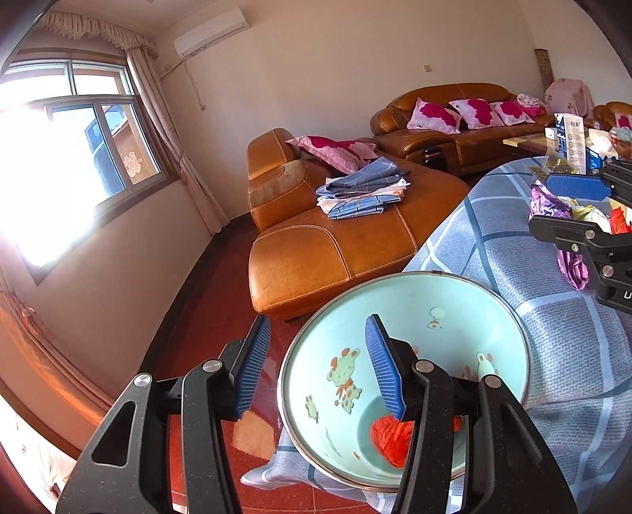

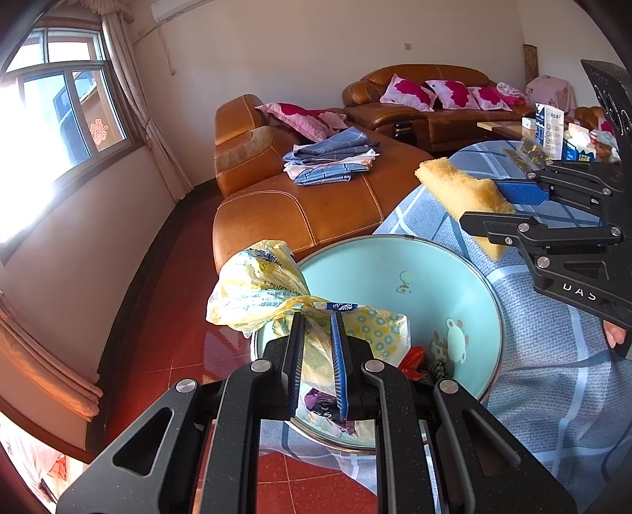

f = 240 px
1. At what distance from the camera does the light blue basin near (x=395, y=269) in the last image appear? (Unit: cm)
Close to 28.4 centimetres.
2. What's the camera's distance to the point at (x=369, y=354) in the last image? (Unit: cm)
Estimated at 8.6 centimetres.
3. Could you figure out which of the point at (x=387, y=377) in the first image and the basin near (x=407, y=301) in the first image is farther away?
Looks like the basin near (x=407, y=301) in the first image.
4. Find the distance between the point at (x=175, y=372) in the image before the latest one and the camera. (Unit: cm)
It's roughly 110.3 centimetres from the lens.
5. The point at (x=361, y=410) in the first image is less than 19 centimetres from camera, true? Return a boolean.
False
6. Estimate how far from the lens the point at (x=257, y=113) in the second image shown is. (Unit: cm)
It's roughly 122.2 centimetres from the lens.
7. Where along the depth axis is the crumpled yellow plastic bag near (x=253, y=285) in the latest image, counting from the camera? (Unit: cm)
Estimated at 14.7 centimetres.
